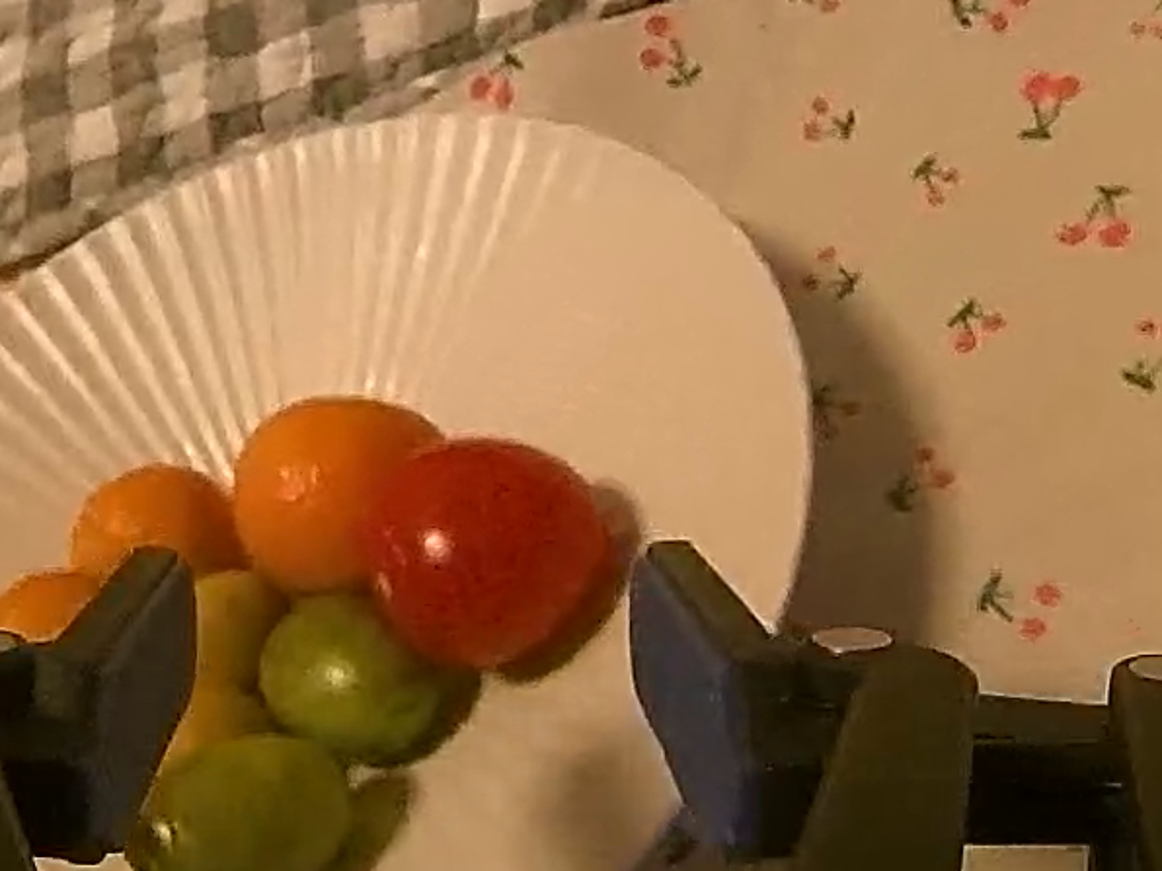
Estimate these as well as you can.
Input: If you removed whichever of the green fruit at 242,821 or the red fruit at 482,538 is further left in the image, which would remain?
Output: the red fruit
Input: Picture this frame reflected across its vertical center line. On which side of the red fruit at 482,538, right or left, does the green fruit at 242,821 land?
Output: right
